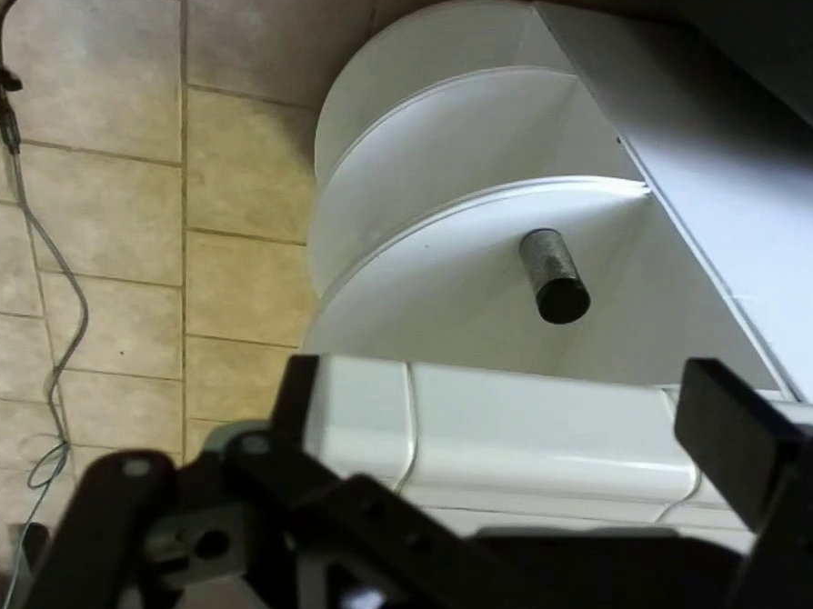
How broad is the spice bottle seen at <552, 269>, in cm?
around 4.2 cm
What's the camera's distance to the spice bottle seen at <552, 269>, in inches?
around 23.5 in
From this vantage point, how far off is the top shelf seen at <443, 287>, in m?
around 0.681 m
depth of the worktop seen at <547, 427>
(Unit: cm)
around 37.4 cm
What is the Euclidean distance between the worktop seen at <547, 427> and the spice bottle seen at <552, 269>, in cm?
around 25.2 cm
